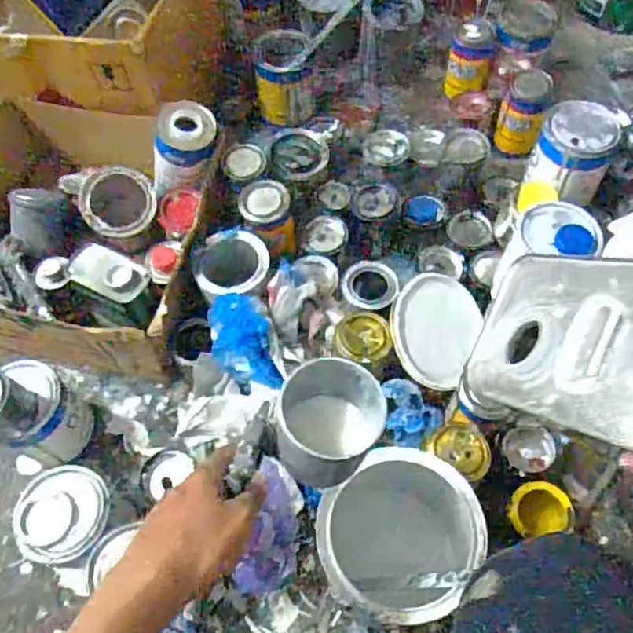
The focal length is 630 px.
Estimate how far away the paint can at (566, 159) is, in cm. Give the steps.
Edge pixels: (597, 103), (559, 199)
Physical size ≈ 14.6 cm
Size in the image = √((597 − 559)² + (199 − 103)²) = 103 px
Depth = focal length × physical size / size in the image = 630 × 14.6 / 103 = 89.3 cm
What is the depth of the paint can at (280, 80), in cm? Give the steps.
Edge pixels: (280, 29), (289, 126)
Physical size ≈ 16.9 cm
Size in the image = √((289 − 280)² + (126 − 29)²) = 97 px
Depth = focal length × physical size / size in the image = 630 × 16.9 / 97 = 109.8 cm
